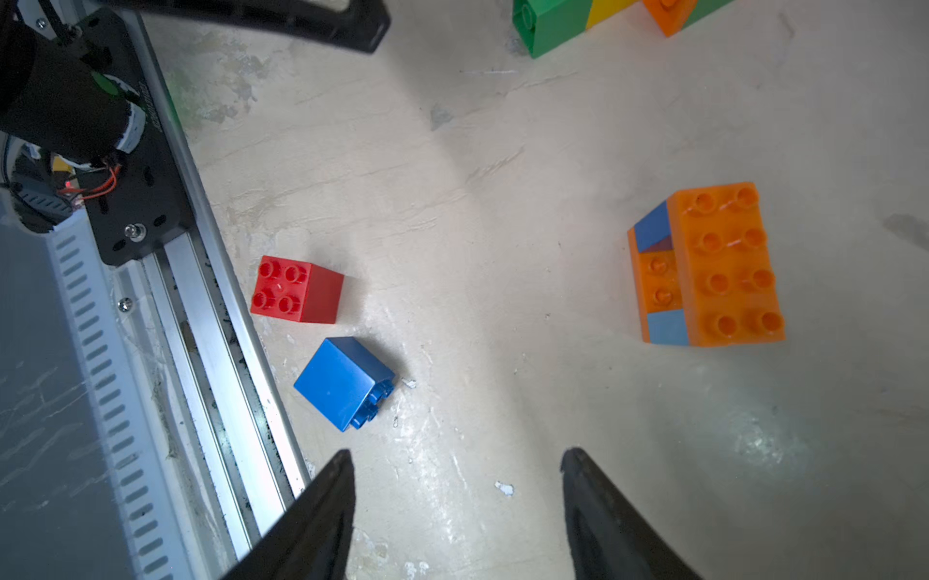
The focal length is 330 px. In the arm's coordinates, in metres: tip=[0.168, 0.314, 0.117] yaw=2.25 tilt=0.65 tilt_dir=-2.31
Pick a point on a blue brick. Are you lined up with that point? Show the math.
Blue brick: pixel (344, 382)
Spot straight below the gripper: (480, 409)
Offset right in the image ≈ -0.073 m
Offset up in the image ≈ 0.016 m
Image right, in the arm's axes = (cos(yaw), sin(yaw)) = (cos(2.25), sin(2.25)) = (-0.628, 0.778)
Image up, in the arm's axes = (-sin(yaw), cos(yaw)) = (-0.778, -0.628)
Move = offset right × image right + offset up × image up = -0.073 × (-0.628, 0.778) + 0.016 × (-0.778, -0.628) = (0.033, -0.067) m
New position = tip + move = (0.168, 0.314) + (0.033, -0.067) = (0.201, 0.247) m
Length of the move = √(0.033² + (-0.067)²) = 0.075 m
Lined up (within 0.02 m)? 0.075 ≥ 0.02, so no
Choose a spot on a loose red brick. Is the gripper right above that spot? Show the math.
Loose red brick: pixel (297, 288)
Spot straight below the gripper: (480, 409)
Offset right in the image ≈ -0.101 m
Offset up in the image ≈ 0.064 m
Image right, in the arm's axes = (cos(yaw), sin(yaw)) = (cos(2.25), sin(2.25)) = (-0.628, 0.778)
Image up, in the arm's axes = (-sin(yaw), cos(yaw)) = (-0.778, -0.628)
Move = offset right × image right + offset up × image up = -0.101 × (-0.628, 0.778) + 0.064 × (-0.778, -0.628) = (0.014, -0.119) m
New position = tip + move = (0.168, 0.314) + (0.014, -0.119) = (0.182, 0.195) m
Length of the move = √(0.014² + (-0.119)²) = 0.120 m
Lined up (within 0.02 m)? 0.120 ≥ 0.02, so no
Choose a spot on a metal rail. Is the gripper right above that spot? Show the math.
Metal rail: pixel (200, 301)
Spot straight below the gripper: (480, 409)
Offset right in the image ≈ -0.199 m
Offset up in the image ≈ 0.063 m
Image right, in the arm's axes = (cos(yaw), sin(yaw)) = (cos(2.25), sin(2.25)) = (-0.628, 0.778)
Image up, in the arm's axes = (-sin(yaw), cos(yaw)) = (-0.778, -0.628)
Move = offset right × image right + offset up × image up = -0.199 × (-0.628, 0.778) + 0.063 × (-0.778, -0.628) = (0.076, -0.194) m
New position = tip + move = (0.168, 0.314) + (0.076, -0.194) = (0.244, 0.120) m
Length of the move = √(0.076² + (-0.194)²) = 0.208 m
Lined up (within 0.02 m)? 0.208 ≥ 0.02, so no
